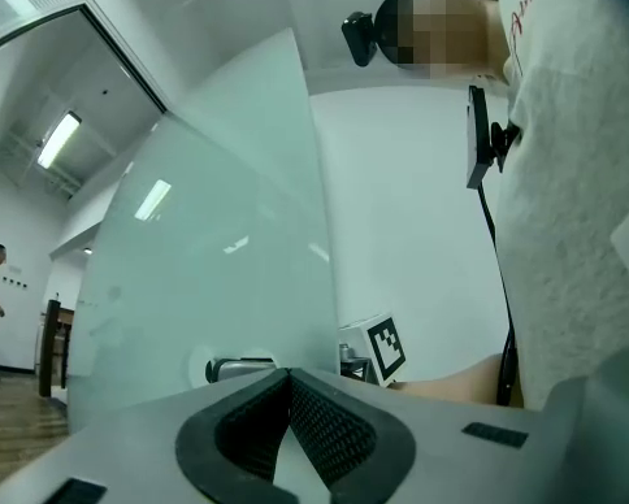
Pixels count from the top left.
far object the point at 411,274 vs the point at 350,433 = point at 411,274
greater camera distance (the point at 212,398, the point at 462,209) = point at 462,209
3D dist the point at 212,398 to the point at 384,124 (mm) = 928
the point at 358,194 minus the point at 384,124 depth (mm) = -95
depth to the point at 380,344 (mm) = 181
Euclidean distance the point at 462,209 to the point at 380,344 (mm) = 577
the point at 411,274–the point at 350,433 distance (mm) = 521
